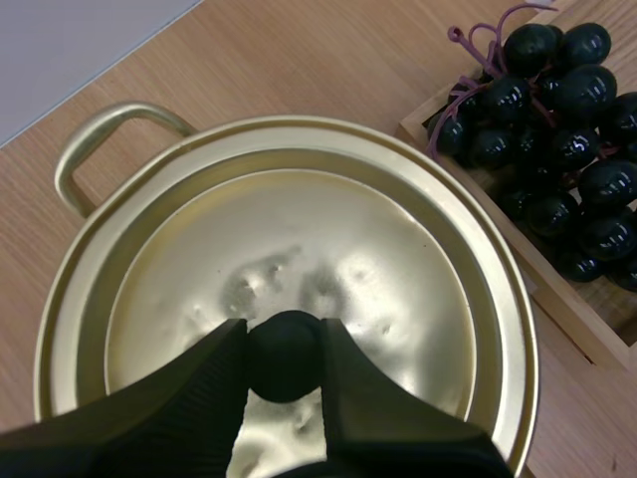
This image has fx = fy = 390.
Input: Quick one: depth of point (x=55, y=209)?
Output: about 220 mm
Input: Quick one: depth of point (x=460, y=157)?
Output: about 186 mm
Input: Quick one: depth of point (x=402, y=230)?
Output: about 144 mm
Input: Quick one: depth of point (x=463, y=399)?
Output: about 137 mm
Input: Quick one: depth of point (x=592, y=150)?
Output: about 157 mm
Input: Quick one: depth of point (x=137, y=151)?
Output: about 224 mm
